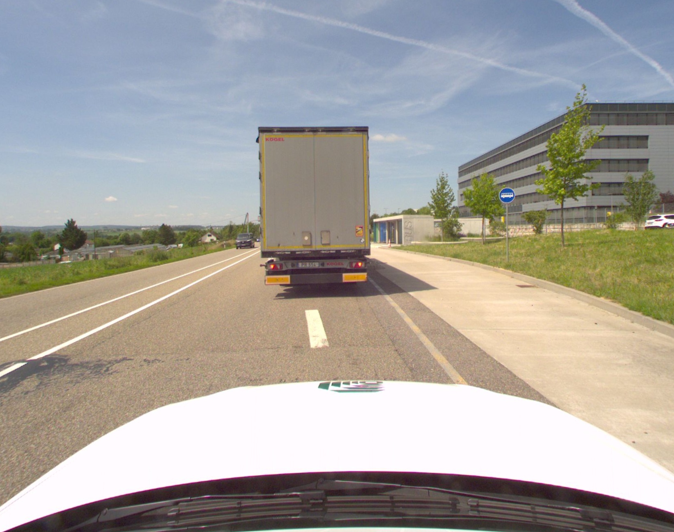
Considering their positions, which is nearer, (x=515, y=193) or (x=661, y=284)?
(x=661, y=284)

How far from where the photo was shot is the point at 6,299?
11.7m

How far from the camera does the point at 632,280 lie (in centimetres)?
852

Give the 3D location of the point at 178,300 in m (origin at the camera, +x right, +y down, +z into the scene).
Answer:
(-3.74, 0.78, 9.60)

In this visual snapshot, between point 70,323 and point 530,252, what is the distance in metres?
15.9

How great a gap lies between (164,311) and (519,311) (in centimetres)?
696

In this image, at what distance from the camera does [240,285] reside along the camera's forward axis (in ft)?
39.9

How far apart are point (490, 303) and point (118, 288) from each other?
36.1ft

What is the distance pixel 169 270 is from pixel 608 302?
1816 centimetres

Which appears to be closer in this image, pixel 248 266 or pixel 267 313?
pixel 267 313

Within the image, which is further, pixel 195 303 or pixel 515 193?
pixel 515 193

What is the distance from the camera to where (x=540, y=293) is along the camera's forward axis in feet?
30.9

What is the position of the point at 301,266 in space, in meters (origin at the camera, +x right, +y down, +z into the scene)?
(-0.83, -0.01, 9.35)

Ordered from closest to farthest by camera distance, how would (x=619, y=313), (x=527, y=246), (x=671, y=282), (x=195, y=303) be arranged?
(x=619, y=313)
(x=671, y=282)
(x=195, y=303)
(x=527, y=246)

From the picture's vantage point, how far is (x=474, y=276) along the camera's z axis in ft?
43.0

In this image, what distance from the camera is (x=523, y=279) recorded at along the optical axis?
1193 cm

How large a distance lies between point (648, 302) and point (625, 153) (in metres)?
80.6

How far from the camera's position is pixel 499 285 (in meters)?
10.9

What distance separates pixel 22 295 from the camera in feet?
40.7

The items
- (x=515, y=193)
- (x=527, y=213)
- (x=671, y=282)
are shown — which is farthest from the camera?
(x=527, y=213)

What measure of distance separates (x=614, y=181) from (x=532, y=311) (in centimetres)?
7937

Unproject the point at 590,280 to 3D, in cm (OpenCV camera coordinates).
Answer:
(591, 32, 919)

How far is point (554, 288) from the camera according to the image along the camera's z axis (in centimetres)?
984
